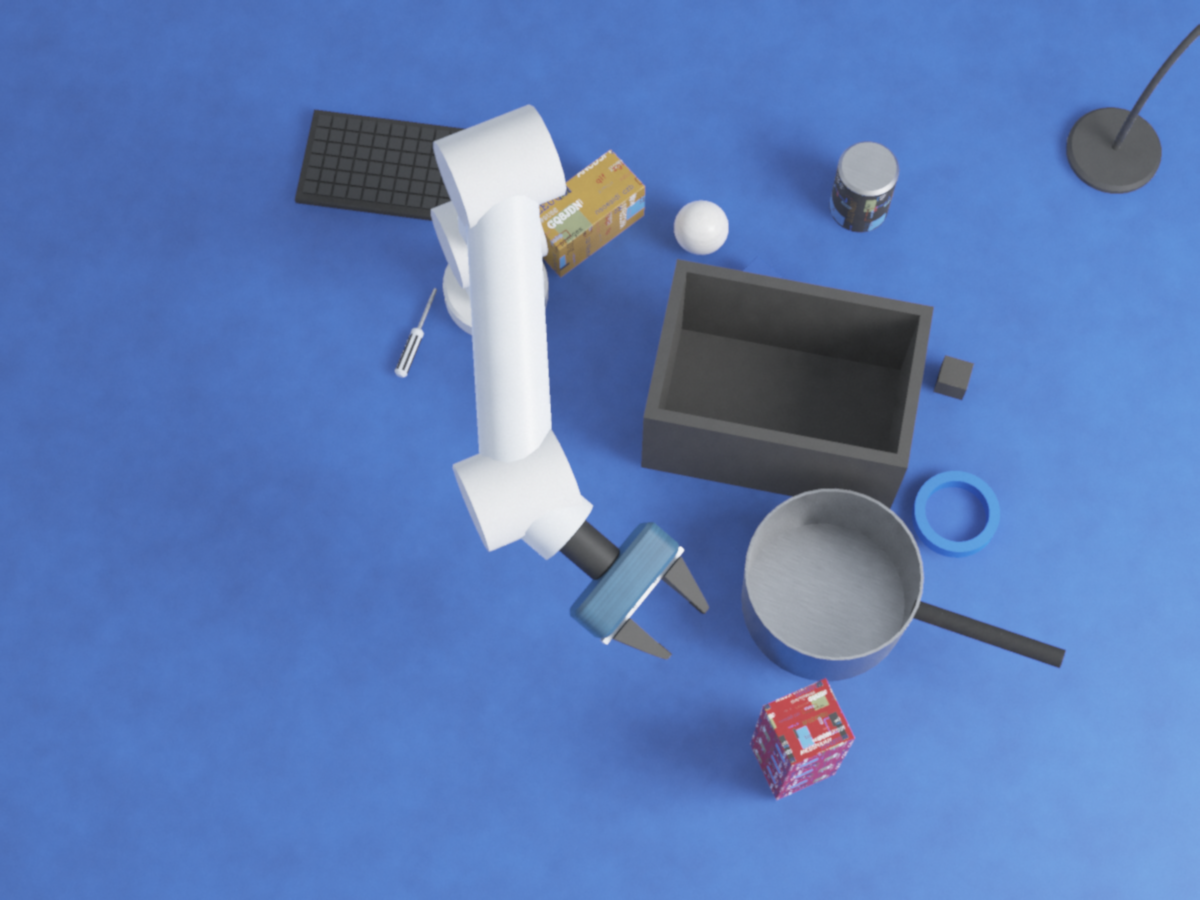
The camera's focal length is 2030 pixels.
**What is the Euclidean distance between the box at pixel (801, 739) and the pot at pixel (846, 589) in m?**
0.31 metres

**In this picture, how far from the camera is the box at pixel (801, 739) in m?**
2.13 metres

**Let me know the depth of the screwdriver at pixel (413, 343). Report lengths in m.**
2.48 metres

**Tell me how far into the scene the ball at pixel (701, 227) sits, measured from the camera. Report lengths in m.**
2.48 metres

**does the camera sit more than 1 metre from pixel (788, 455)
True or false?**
True

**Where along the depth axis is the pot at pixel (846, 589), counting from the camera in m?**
2.39 metres

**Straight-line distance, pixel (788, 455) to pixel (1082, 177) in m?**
0.59 metres

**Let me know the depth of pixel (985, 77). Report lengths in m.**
2.62 metres

